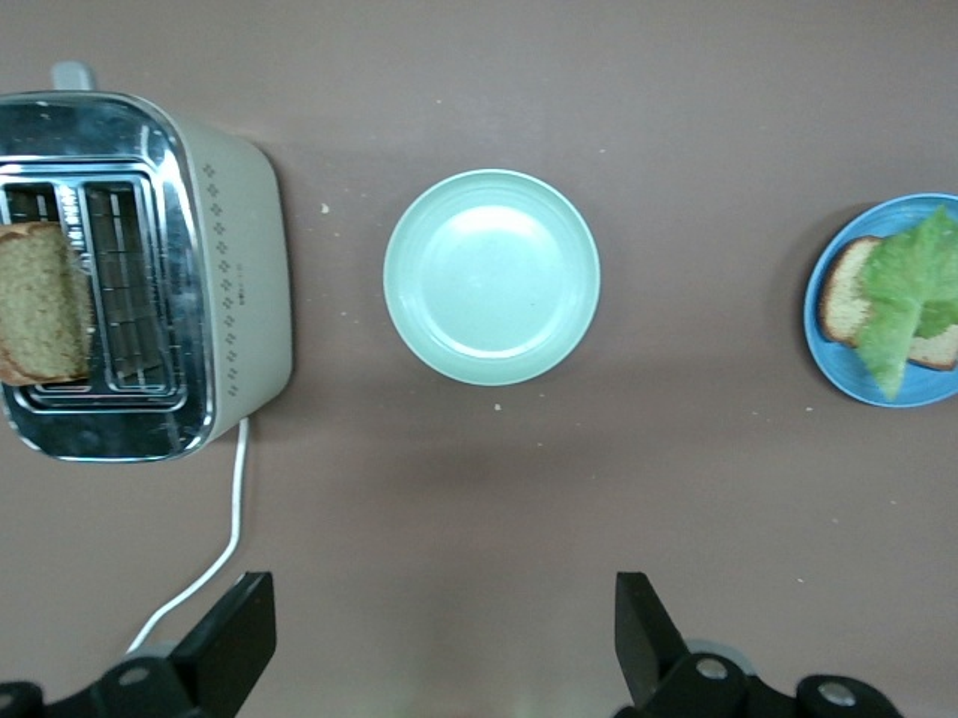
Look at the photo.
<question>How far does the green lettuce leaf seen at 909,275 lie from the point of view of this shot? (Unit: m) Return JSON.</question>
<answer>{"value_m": 0.507}</answer>
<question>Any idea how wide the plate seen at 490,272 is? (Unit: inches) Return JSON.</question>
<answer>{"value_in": 7.8}</answer>
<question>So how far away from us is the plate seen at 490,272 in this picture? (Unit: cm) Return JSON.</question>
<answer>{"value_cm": 55.0}</answer>
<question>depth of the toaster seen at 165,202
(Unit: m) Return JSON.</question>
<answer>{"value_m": 0.370}</answer>
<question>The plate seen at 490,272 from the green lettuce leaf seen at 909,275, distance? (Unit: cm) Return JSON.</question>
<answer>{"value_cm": 37.2}</answer>
